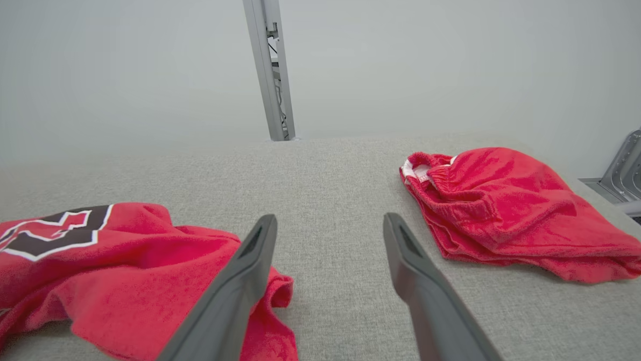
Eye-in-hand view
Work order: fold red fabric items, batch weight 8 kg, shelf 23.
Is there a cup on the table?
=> No, there's no cup.
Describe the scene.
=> Two pieces of red fabric lie crumpled on a grey textured surface, one on the left and one on the right. Two grey gripper fingers reach in from the bottom, and a metal post stands against a pale wall at the back.
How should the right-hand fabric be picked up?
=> Pinch a raised fold gently between the fingers and lift slowly.
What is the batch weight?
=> 8 kg
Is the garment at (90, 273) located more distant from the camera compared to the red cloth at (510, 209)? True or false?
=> False
